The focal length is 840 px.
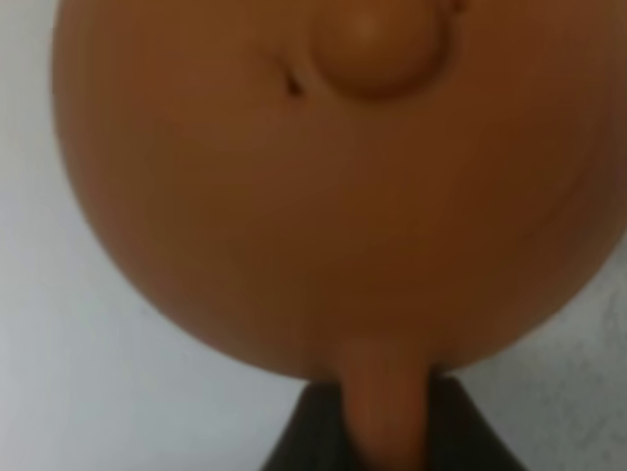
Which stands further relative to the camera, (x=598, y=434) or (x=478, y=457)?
(x=598, y=434)

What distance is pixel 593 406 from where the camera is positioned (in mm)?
174

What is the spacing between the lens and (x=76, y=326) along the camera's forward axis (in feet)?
0.536

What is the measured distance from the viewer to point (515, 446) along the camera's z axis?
0.173 m

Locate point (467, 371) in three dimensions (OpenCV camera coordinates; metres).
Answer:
(0.031, 0.028, 0.173)

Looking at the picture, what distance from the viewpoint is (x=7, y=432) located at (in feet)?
0.532

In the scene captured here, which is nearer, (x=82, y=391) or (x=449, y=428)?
(x=449, y=428)

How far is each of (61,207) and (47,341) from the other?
0.025m

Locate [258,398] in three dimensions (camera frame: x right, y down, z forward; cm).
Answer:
(-1.1, 3.2, 16.7)

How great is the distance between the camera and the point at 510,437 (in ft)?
0.567

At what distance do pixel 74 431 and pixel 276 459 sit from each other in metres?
0.080

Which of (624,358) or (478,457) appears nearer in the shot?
(478,457)

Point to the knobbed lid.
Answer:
[375, 39]

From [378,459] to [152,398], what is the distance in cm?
7.6

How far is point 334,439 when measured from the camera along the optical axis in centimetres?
9.9

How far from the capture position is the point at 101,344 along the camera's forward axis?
0.539 ft

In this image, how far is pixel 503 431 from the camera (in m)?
0.173
